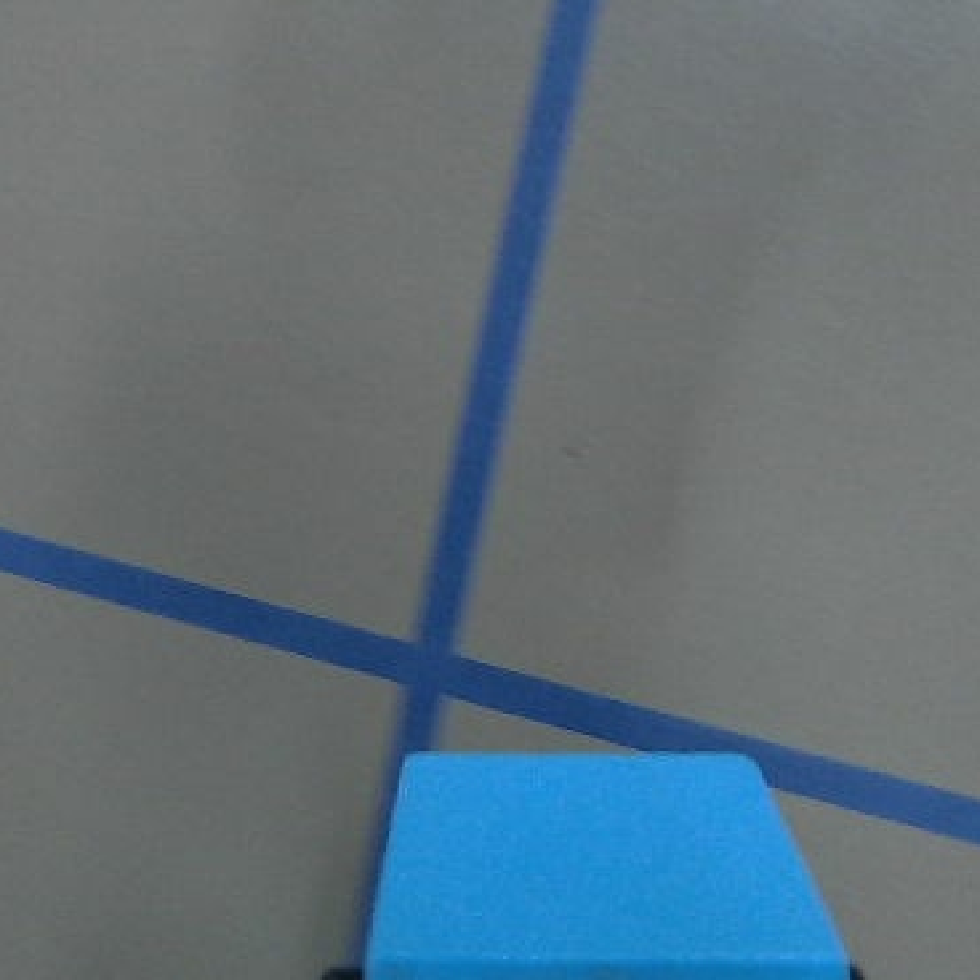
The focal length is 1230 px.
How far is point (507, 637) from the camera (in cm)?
28.1
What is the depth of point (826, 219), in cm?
26.8
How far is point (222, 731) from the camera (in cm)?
28.9
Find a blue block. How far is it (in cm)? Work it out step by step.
Position in the image: (544, 880)
Edges: (382, 877), (810, 877)
Size in the image = 810 - 382 = 428 px
Actual size ~ 4.8 cm
Distance from the camera = focal length * actual size / size in the image = 1230 * 4.8 / 428 = 13.8 cm
